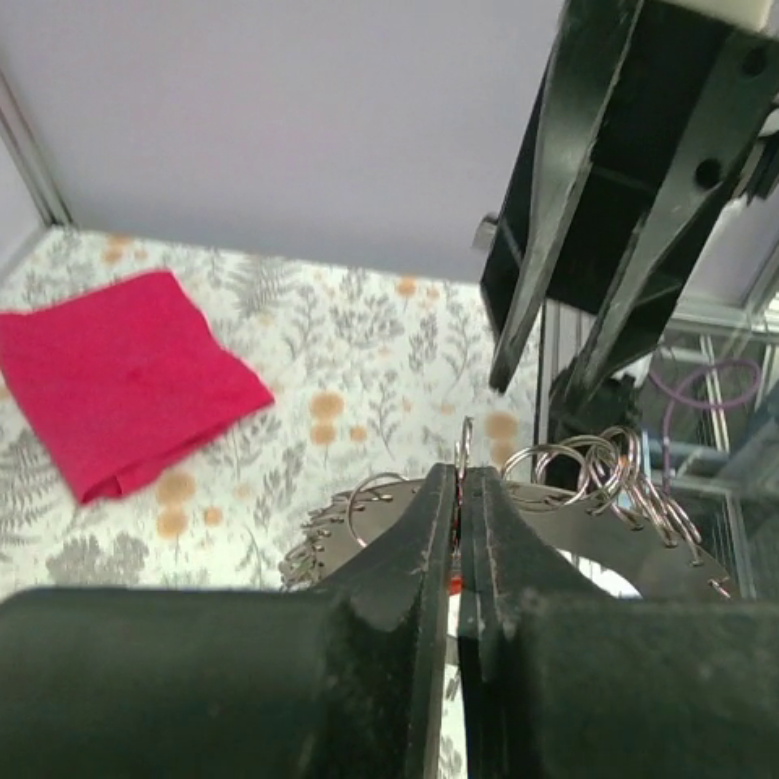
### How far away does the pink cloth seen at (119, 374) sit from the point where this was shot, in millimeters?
711

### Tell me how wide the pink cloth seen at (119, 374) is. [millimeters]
219

